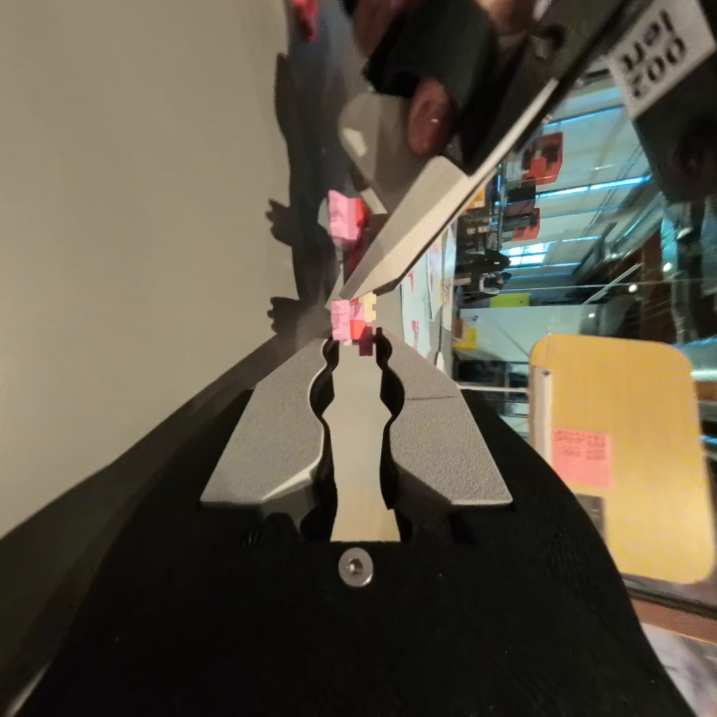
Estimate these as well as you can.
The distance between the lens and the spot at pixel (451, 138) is 11 centimetres.
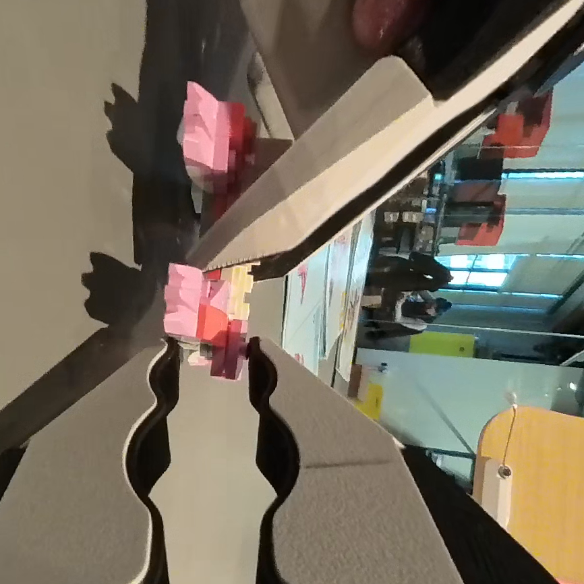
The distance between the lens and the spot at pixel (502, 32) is 12 centimetres.
